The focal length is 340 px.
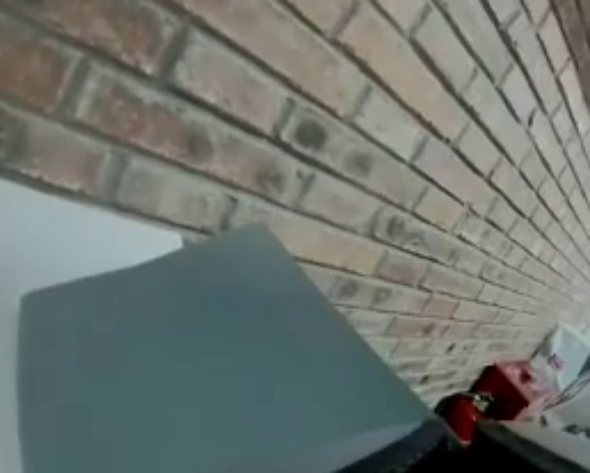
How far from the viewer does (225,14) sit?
0.961 ft

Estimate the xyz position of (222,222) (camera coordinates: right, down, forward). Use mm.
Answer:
(-77, -15, 397)

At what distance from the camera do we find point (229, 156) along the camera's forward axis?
0.363 meters

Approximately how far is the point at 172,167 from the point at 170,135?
0.030 m

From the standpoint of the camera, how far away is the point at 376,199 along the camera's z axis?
1.512ft

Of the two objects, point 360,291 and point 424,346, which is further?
point 424,346

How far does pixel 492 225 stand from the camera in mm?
603

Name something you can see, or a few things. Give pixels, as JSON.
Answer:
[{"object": "cover", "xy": [181, 382]}]

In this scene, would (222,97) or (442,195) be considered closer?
(222,97)

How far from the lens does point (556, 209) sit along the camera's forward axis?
69.1cm

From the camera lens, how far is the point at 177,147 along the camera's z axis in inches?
13.40

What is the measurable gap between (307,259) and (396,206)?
0.146 metres

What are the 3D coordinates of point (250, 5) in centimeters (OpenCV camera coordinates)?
(-5.3, -20.0, 29.4)

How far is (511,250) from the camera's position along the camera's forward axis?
68.7 cm

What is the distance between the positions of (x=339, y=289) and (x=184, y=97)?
1.070 ft

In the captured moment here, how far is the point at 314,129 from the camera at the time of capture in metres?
0.379

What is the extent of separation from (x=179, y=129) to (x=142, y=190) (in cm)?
6.6

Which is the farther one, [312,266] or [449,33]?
[312,266]
